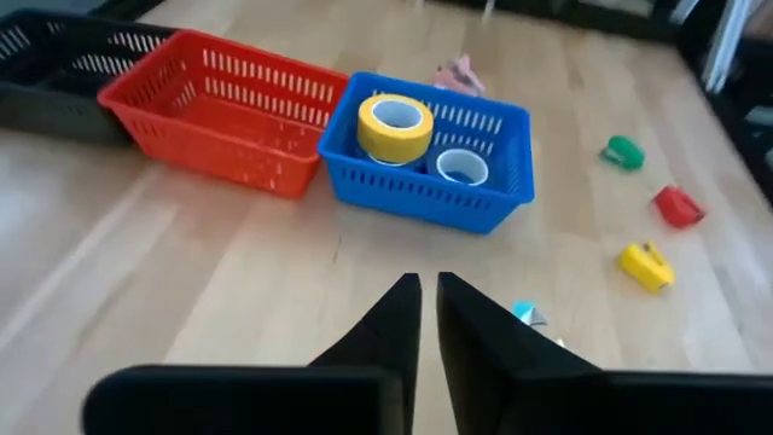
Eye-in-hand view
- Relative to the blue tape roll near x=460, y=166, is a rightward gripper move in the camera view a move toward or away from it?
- toward
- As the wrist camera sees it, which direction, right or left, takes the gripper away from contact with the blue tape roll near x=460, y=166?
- left
